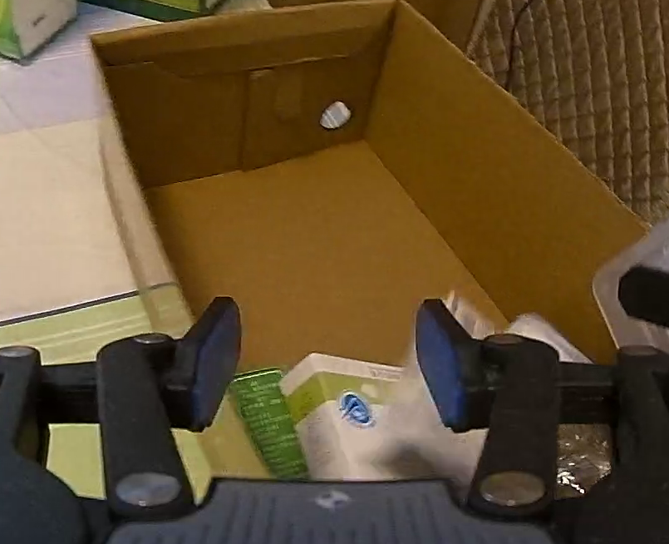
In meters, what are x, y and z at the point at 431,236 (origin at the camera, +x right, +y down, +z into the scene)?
(0.068, -0.024, 0.434)

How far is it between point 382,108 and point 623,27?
420 millimetres

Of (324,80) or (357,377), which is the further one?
(324,80)

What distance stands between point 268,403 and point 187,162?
214 millimetres

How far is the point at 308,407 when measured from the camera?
0.25m

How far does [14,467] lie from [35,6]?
20.34 inches

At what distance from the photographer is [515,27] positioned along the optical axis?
30.08 inches

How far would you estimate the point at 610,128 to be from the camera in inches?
28.09

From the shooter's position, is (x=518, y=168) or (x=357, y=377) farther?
(x=518, y=168)

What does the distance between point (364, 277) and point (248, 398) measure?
162mm

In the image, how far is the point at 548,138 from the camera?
0.32 meters

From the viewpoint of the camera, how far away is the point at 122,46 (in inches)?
12.46

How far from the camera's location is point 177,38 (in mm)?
331

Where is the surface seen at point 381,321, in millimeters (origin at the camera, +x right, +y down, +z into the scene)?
(28, 31, 383)

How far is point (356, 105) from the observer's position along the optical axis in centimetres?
45.1

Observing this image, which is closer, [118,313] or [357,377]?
[357,377]

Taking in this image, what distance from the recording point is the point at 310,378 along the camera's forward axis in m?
0.26

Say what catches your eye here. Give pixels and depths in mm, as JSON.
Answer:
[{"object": "open cardboard box", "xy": [336, 165], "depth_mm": 464}, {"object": "white-and-green carton", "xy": [336, 414], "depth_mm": 249}]
